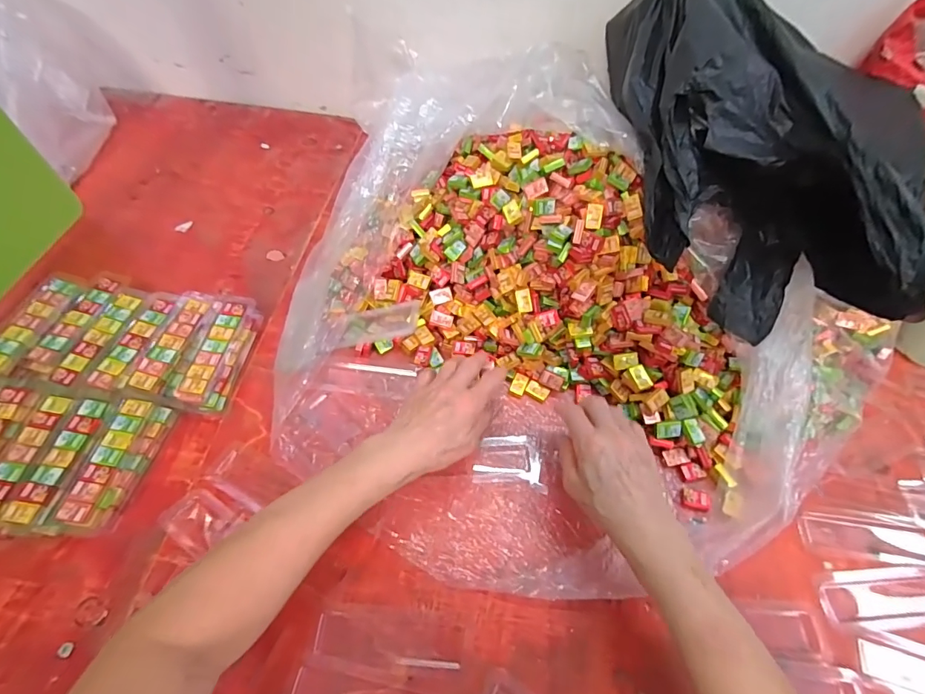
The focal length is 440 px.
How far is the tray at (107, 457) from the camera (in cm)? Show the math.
Edges: (154, 403), (73, 532)
Physical size ≈ 15.2 cm
Apparent size = √((154 - 73)² + (532 - 403)²) = 152 px
Distance = focal length · physical size / apparent size = 440 · 15.2 / 152 = 44.0 cm
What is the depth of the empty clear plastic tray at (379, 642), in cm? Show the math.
Edges: (317, 625), (462, 654)
Physical size ≈ 12.6 cm
Apparent size = √((462 - 317)² + (654 - 625)²) = 148 px
Distance = focal length · physical size / apparent size = 440 · 12.6 / 148 = 37.5 cm
